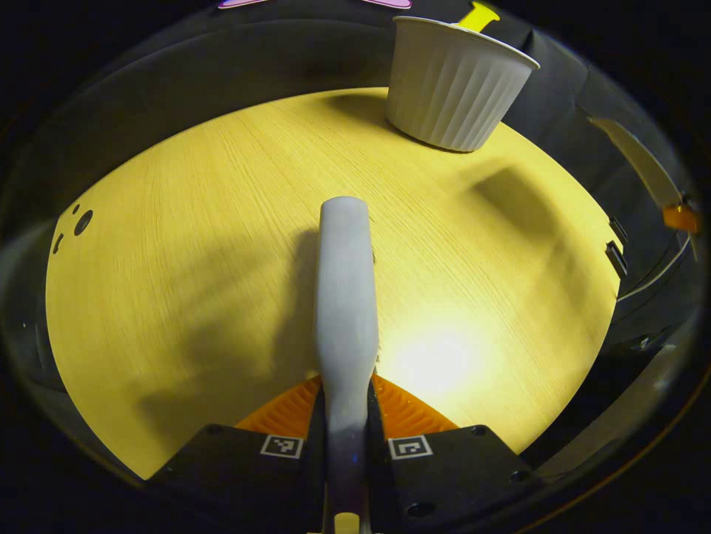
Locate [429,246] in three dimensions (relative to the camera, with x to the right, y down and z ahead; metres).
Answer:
(0.073, -0.023, 0.224)

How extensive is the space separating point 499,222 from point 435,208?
0.09m

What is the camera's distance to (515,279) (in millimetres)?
220

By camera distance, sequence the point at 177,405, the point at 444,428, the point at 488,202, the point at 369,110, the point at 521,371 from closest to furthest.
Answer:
the point at 444,428, the point at 177,405, the point at 521,371, the point at 488,202, the point at 369,110

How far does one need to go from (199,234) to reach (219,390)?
166 mm

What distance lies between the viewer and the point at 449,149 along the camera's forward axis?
0.32 metres

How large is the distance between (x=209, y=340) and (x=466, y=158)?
437mm

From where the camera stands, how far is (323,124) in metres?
0.31

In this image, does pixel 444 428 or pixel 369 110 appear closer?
pixel 444 428

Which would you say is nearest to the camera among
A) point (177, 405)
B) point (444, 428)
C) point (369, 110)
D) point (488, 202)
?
point (444, 428)

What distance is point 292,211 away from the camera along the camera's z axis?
223 millimetres

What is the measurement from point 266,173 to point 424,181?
192 mm

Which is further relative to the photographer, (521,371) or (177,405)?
(521,371)

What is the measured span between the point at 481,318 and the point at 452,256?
2.93 inches

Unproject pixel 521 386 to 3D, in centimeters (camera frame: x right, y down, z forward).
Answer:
(16.8, 13.3, 16.4)

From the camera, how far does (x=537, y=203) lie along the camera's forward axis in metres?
0.29

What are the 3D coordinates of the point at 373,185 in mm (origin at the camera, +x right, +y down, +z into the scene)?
(21, -105, 255)

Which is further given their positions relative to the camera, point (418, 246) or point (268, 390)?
point (418, 246)

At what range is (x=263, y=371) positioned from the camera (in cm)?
15.4

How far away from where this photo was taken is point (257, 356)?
15.9 centimetres

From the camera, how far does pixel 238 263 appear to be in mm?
191

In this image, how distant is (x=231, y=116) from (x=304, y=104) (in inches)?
5.63

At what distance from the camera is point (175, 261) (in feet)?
0.60
